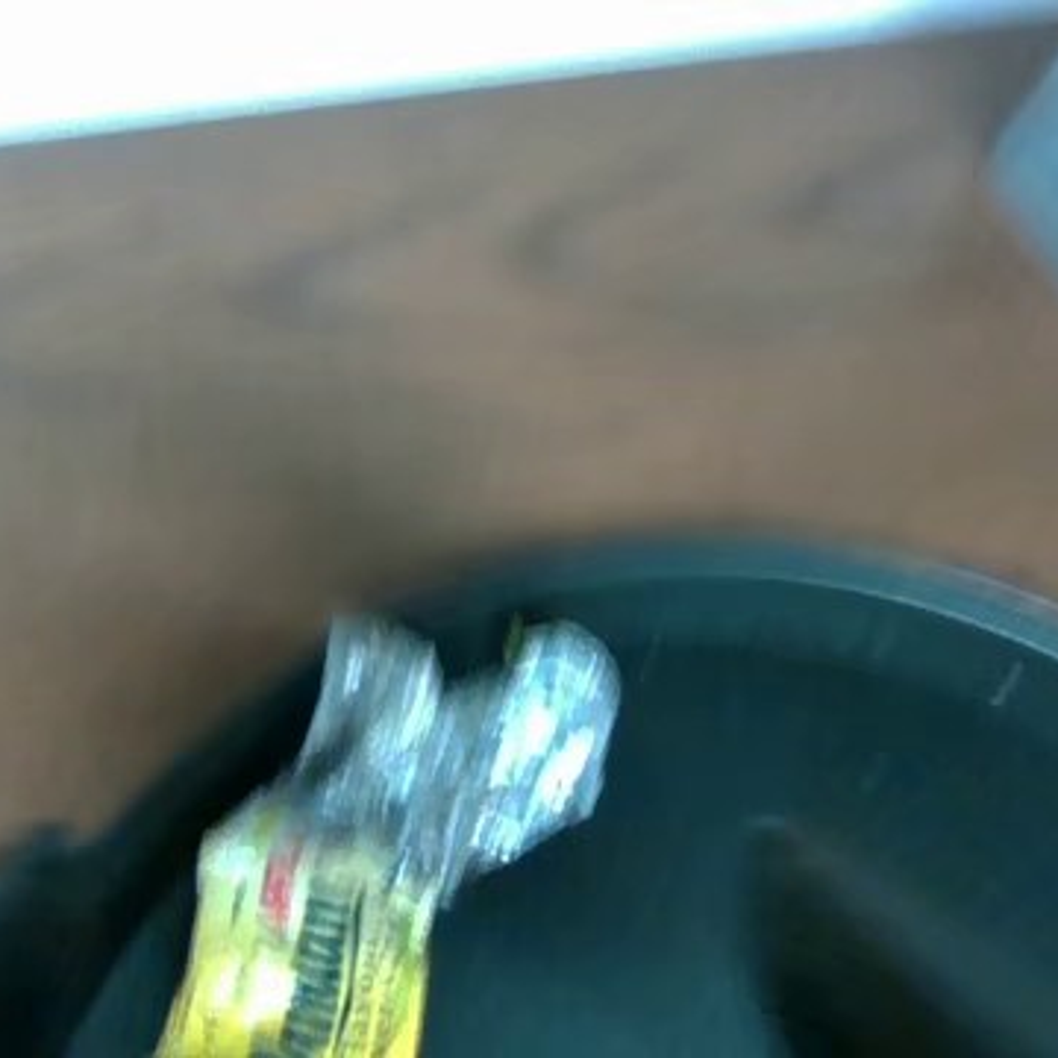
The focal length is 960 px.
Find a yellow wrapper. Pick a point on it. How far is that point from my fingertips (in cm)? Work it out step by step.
Where the fingertips would meet: pixel (405, 869), depth: about 9.5 cm
Yellow wrapper: pixel (307, 965), depth: about 18.5 cm
Ahead = object depth - fingertip depth = 18.5 - 9.5 = 9.0 cm
Right of the fingertips: about -2.0 cm
Down from the fingertips: about 5.1 cm
Distance = sqrt(ahead^2 + right^2 + down^2) = sqrt(9.0^2 + (-2.0)^2 + 5.1^2) = 10.5 cm
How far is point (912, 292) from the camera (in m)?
0.320
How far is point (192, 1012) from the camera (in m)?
0.182
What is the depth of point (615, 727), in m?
0.236
